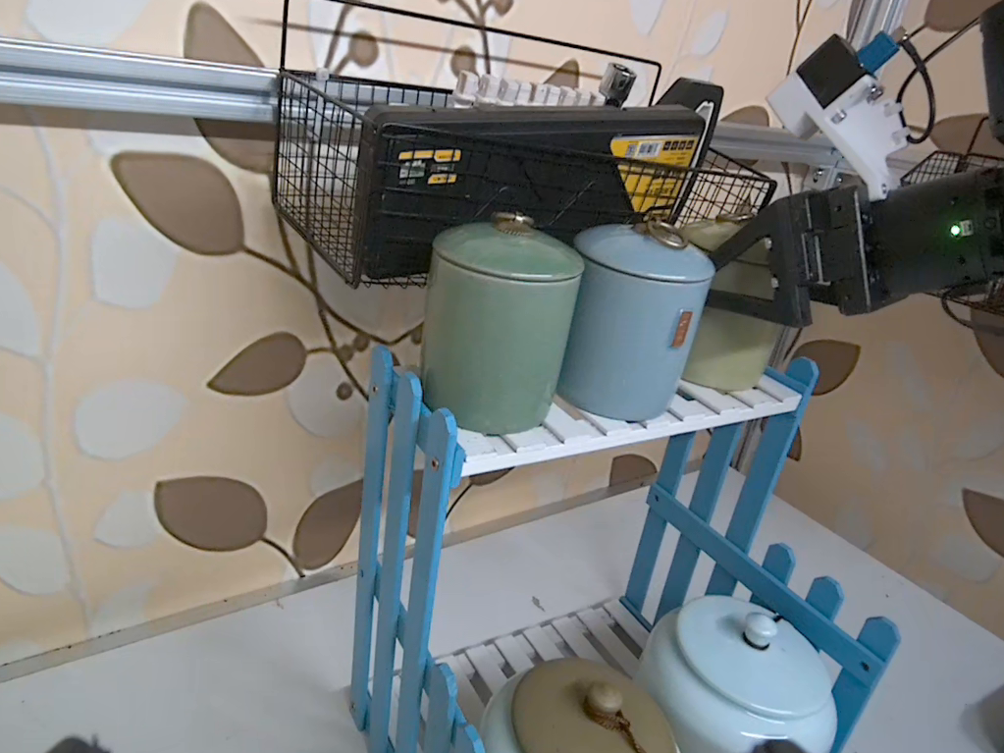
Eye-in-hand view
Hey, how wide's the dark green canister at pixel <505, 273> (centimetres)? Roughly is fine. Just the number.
7
